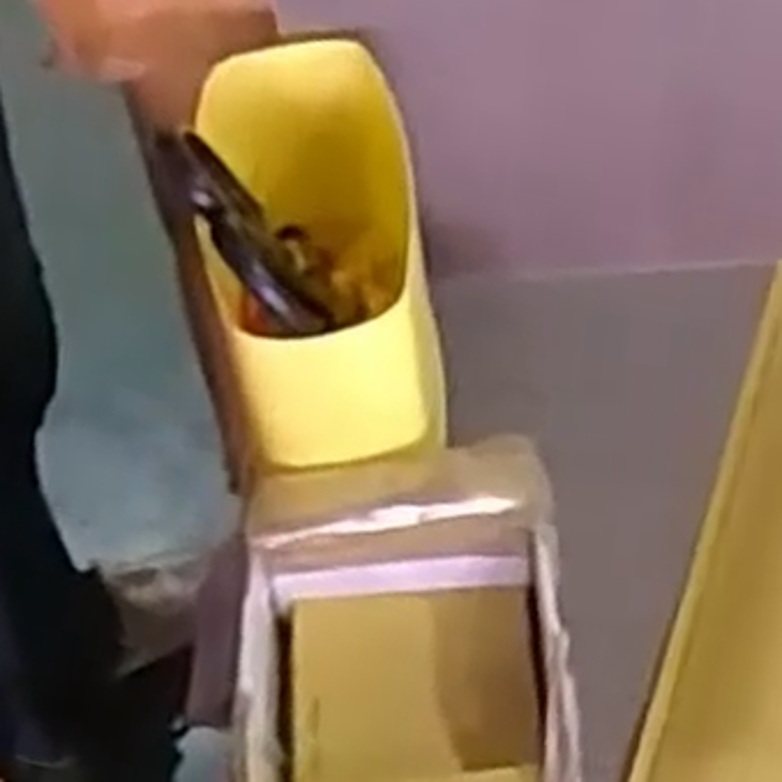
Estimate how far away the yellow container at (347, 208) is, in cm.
59.9
